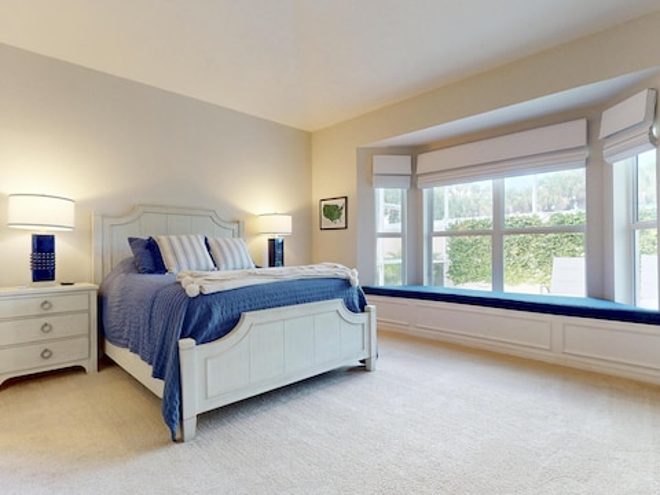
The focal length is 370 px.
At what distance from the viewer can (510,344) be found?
10.4 ft

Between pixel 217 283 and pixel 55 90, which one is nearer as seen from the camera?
pixel 217 283

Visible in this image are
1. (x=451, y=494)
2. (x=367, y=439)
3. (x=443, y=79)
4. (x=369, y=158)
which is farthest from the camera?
(x=369, y=158)

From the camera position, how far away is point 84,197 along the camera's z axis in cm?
321

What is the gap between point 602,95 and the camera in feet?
9.66

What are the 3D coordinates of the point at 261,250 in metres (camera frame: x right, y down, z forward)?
(-0.81, 0.04, 4.45)

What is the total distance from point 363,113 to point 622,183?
2658 mm

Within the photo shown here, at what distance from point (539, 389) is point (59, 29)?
170 inches

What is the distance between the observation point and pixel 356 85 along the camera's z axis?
12.6 ft

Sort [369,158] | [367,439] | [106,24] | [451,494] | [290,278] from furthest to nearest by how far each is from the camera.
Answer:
[369,158] > [106,24] > [290,278] > [367,439] > [451,494]

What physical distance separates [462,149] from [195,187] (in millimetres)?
2871

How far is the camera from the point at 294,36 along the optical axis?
11.4ft

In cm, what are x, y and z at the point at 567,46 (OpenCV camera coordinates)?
(185, -157, 281)

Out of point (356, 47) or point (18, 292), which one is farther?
point (356, 47)

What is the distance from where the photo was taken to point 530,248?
12.1 ft

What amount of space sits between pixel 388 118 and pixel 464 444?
3361 mm

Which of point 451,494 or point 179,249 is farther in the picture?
point 179,249

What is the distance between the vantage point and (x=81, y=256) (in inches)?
126

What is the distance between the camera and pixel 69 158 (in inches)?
123

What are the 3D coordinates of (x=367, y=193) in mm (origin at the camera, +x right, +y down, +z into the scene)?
(464, -658, 4460)

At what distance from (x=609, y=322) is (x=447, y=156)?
88.5 inches

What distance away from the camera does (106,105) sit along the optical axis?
3321mm

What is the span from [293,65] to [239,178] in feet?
4.39
